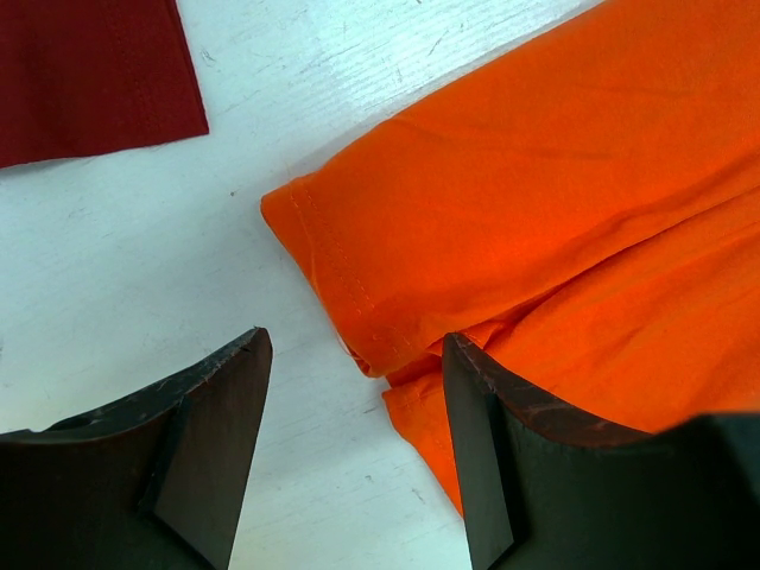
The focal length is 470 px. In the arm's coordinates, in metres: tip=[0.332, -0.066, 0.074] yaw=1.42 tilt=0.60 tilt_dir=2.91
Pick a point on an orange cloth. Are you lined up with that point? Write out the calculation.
Orange cloth: at (558, 208)
Going straight down, the gripper lands at: (353, 294)
Error right in the image ≈ 0.088 m
Error up in the image ≈ 0.035 m
Image right, in the arm's axes = (cos(yaw), sin(yaw)) = (cos(1.42), sin(1.42)) = (0.150, 0.989)
Image up, in the arm's axes = (-sin(yaw), cos(yaw)) = (-0.989, 0.150)
Move = error right × image right + error up × image up = 0.088 × (0.150, 0.989) + 0.035 × (-0.989, 0.150) = (-0.021, 0.092) m
Goal = tip + move = (0.332, -0.066) + (-0.021, 0.092) = (0.311, 0.026) m
Distance to move = √((-0.021)² + 0.092²) = 0.094 m
Lined up (within 0.02 m)? 0.094 ≥ 0.02, so no
